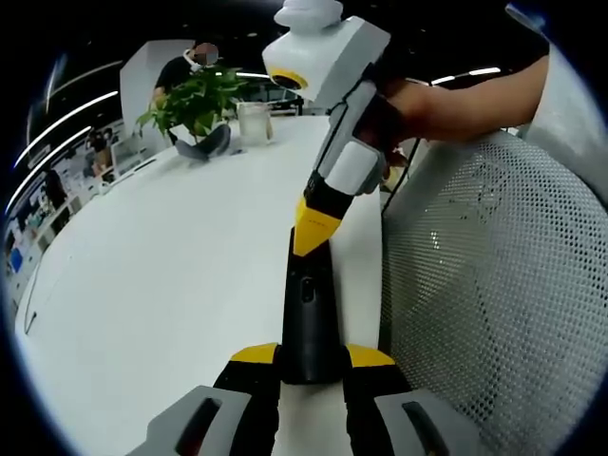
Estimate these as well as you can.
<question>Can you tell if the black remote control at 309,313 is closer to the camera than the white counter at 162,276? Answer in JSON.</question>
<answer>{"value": true}</answer>
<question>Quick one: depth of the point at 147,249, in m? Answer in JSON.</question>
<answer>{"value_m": 0.201}</answer>
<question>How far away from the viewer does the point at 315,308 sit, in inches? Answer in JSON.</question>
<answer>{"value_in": 5.2}</answer>
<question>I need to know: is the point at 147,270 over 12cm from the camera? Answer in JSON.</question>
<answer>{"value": true}</answer>
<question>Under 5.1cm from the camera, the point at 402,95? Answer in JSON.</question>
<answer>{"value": false}</answer>
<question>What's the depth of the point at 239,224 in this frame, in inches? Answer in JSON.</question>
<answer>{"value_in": 9.3}</answer>
